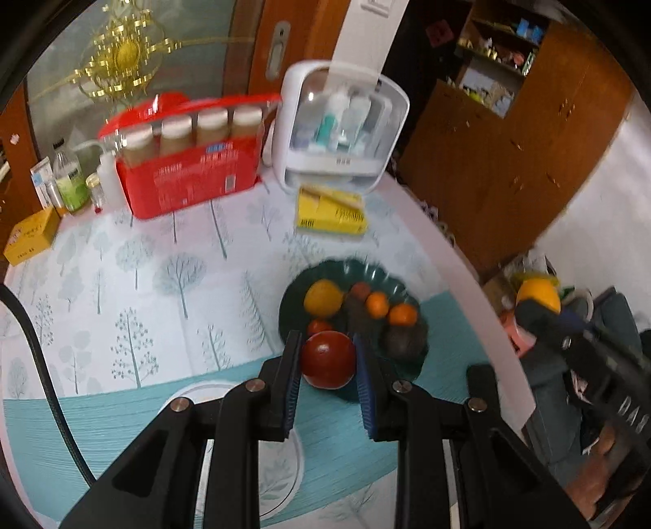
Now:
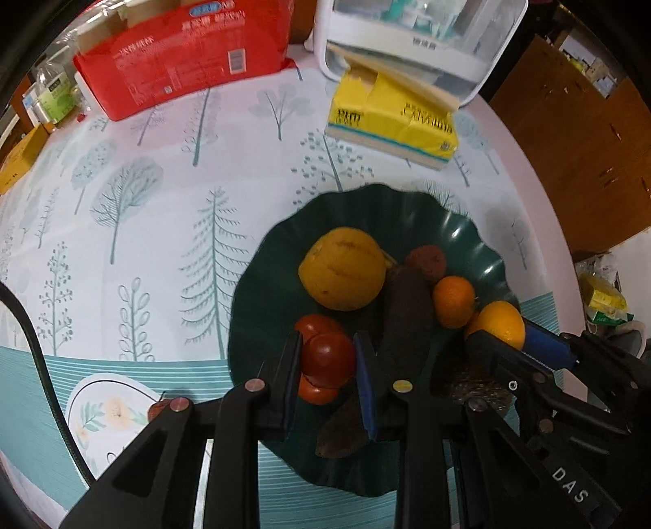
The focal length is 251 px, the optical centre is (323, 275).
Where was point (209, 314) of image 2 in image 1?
[261, 334]
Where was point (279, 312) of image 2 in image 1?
[298, 324]
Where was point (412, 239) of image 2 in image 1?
[351, 282]
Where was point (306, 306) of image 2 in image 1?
[309, 321]
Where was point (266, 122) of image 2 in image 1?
[258, 228]
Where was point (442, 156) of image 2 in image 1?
[360, 234]
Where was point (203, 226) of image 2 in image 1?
[244, 292]
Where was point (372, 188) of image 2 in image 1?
[326, 262]
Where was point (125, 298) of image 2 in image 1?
[204, 336]
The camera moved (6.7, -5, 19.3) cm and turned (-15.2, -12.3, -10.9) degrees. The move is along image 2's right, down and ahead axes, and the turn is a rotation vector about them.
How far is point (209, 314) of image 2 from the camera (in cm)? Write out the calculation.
In image 1: (261, 334)
Lens distortion: too large to triangulate
Depth by eye ≈ 17.0 cm
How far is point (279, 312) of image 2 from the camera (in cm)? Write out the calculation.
In image 1: (298, 324)
Lens distortion: small
With the camera's turn undone = (298, 324) rotated by (15.2, 12.3, 10.9) degrees = (350, 257)
Parallax in x = 350 − 279 = 71 px
Pixels from centre = 350 − 323 = 27 px
Depth = (focal length × move right − pixels from centre × move ahead) ÷ parallax = (251 × 6.7 − 27 × 19.3) ÷ 71 = (1681.7 − 521.1) ÷ 71 = 1160.6 ÷ 71 = 16.3 cm
